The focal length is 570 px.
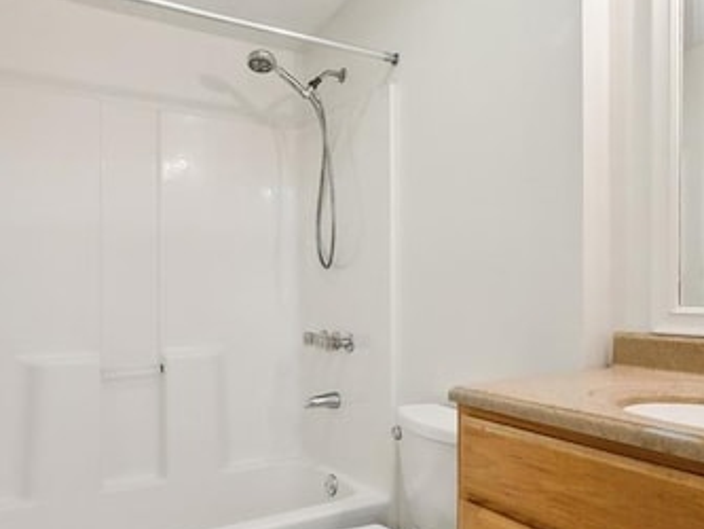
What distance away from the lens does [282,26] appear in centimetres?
259

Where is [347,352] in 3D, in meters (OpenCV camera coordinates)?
(-0.01, 0.36, 2.32)

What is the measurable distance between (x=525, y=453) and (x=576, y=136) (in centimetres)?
83

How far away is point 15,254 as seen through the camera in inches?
86.8

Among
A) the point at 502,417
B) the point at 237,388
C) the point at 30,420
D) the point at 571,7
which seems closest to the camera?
the point at 502,417

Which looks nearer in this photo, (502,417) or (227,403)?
(502,417)

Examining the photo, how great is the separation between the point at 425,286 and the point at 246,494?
4.29 feet

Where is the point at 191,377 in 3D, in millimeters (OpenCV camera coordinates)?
(-680, 488, 2438)

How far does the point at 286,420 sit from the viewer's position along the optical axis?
2661mm

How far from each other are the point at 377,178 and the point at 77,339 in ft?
4.36

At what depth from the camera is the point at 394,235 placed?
2.04m

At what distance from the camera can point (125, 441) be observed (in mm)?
2310

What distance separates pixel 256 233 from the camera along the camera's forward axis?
2680 mm

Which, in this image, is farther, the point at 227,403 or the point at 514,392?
the point at 227,403

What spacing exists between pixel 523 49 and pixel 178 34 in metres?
1.58

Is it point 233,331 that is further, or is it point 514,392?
point 233,331

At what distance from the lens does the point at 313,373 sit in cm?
259

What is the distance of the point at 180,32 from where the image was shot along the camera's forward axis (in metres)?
2.52

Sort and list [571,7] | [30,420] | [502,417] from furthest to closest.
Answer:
[30,420], [571,7], [502,417]

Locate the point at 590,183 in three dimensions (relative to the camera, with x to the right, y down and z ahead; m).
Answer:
(0.58, -0.19, 1.39)

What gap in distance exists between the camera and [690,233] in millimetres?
1286

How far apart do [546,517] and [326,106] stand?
6.57ft

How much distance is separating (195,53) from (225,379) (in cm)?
142
